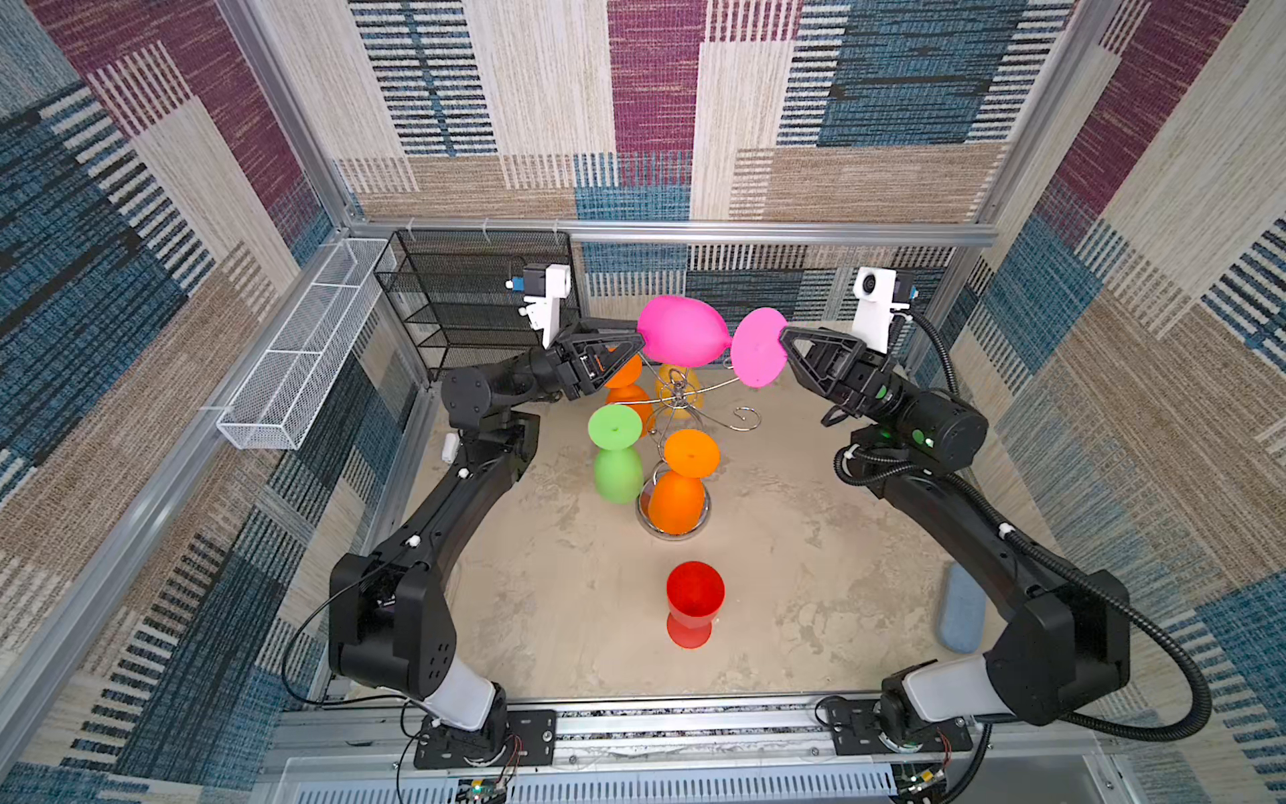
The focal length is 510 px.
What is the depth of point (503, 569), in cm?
91.7
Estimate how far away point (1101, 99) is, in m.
0.739
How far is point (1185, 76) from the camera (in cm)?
62.0
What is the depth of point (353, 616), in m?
0.444
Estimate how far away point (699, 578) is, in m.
0.747
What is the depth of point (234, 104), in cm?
70.8
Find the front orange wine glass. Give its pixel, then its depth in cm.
(676, 504), 73.0 cm
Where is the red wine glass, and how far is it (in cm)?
(696, 591), 80.8 cm
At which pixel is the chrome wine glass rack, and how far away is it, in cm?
(676, 535), 96.5 cm
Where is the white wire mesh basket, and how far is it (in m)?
(280, 400), 0.720 m
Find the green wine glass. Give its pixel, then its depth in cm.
(618, 476), 77.5 cm
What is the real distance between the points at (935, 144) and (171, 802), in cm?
142.2
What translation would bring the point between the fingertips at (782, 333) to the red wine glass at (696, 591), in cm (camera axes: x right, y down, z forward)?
-5.6, 35.8, 30.8
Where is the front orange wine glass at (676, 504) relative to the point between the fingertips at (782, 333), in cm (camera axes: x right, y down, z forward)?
-9.1, 20.7, 23.1
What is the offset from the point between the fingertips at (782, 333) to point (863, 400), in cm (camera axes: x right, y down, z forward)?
7.8, 6.6, -0.3
